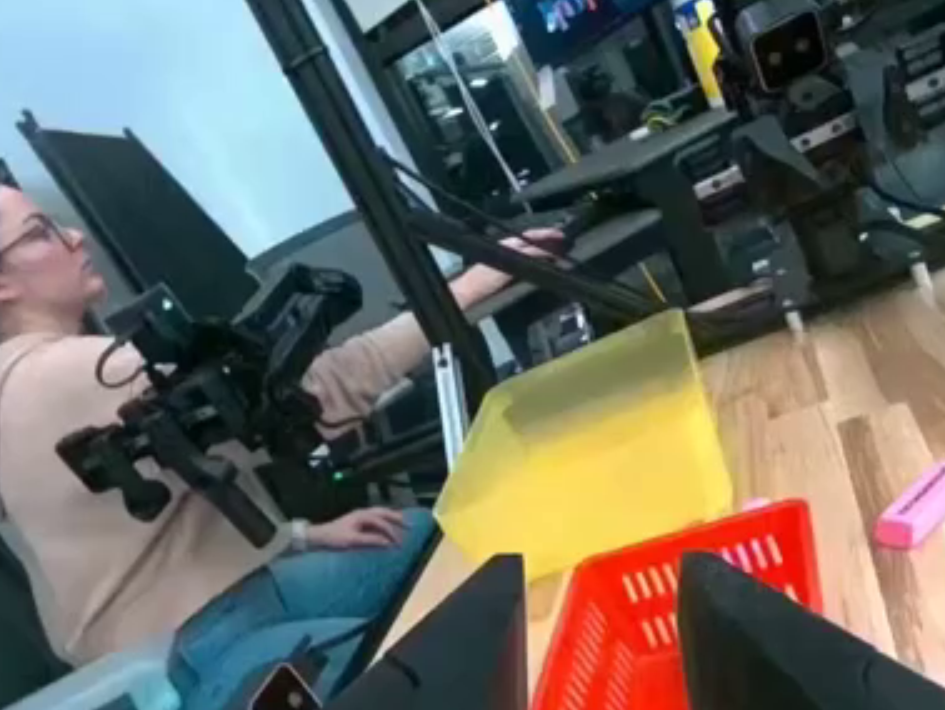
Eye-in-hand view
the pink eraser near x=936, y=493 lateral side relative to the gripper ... right
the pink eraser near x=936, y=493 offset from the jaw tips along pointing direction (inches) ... 10.2
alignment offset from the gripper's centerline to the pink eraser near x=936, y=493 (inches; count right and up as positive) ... 7.1, -4.0
